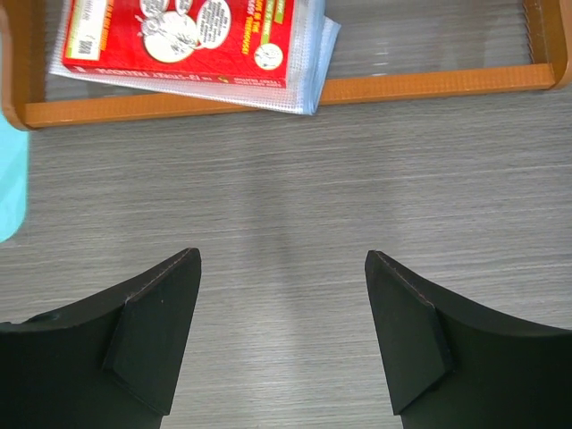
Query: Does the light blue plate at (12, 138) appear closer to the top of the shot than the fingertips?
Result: Yes.
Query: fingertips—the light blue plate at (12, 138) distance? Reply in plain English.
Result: From the fingertips, the distance to the light blue plate comes to 328 mm.
